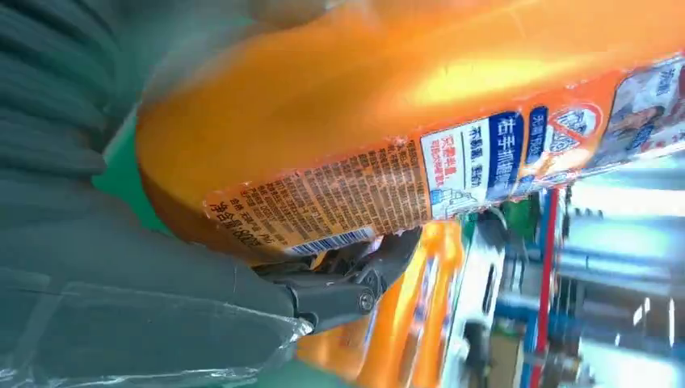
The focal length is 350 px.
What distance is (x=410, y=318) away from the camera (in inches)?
16.12

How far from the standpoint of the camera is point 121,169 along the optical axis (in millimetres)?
195

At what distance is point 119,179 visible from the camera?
0.20 metres

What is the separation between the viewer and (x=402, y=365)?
39.6 centimetres

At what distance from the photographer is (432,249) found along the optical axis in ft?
1.48

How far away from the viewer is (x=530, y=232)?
247.1cm

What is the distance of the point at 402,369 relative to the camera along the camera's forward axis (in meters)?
0.40

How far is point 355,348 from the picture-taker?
0.966 ft

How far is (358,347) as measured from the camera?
0.974 feet
